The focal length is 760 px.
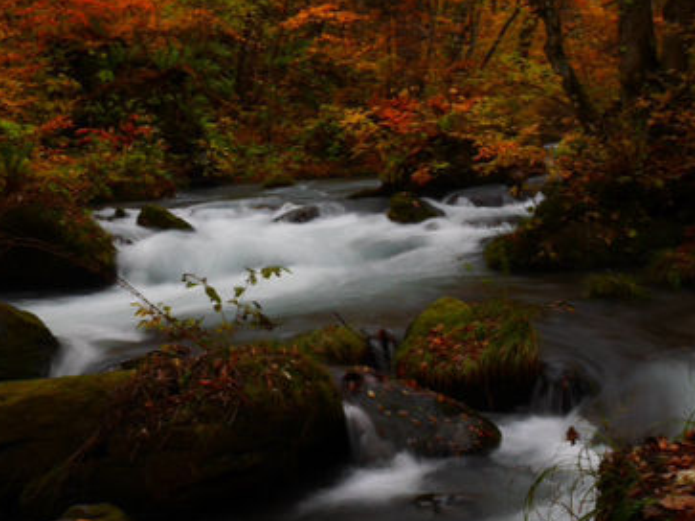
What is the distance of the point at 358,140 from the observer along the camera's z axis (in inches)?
643

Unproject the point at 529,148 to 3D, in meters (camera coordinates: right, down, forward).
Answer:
(2.29, -1.45, 10.11)

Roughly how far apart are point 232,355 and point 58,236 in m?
4.57

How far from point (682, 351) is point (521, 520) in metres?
3.13

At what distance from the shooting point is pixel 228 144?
1610cm

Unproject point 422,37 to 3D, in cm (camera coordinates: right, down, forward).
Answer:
(173, -530, 1829)

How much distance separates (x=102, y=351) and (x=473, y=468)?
11.7ft

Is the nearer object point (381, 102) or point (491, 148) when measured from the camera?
point (491, 148)

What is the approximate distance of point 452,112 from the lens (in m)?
12.2

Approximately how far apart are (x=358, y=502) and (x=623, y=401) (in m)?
2.63

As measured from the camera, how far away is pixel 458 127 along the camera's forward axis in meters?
12.9

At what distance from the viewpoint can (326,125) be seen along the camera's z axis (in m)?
17.0

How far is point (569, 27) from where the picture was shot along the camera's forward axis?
14.9m

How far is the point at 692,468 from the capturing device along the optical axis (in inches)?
130

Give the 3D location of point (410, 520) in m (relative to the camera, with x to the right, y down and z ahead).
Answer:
(0.39, 1.66, 5.04)

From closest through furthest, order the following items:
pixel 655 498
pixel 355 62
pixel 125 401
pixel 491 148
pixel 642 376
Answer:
pixel 655 498
pixel 125 401
pixel 642 376
pixel 491 148
pixel 355 62

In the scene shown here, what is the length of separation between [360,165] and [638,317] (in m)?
9.64

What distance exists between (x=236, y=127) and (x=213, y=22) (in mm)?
2375

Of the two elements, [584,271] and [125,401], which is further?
[584,271]

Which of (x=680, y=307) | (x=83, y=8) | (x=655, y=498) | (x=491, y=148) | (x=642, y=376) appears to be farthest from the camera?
(x=83, y=8)

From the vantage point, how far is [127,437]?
4715 mm

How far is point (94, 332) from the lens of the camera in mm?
7574

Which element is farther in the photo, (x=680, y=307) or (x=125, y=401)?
(x=680, y=307)
